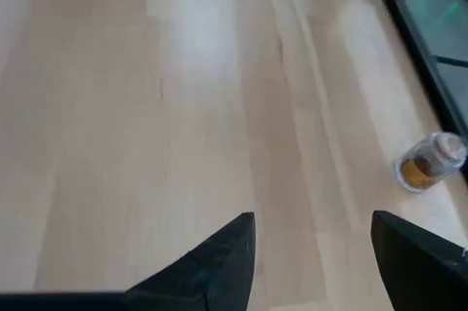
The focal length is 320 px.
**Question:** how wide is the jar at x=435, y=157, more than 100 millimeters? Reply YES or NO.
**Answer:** NO

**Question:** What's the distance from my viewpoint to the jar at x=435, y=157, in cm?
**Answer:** 28.4 centimeters

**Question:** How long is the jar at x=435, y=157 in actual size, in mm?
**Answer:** 67 millimeters

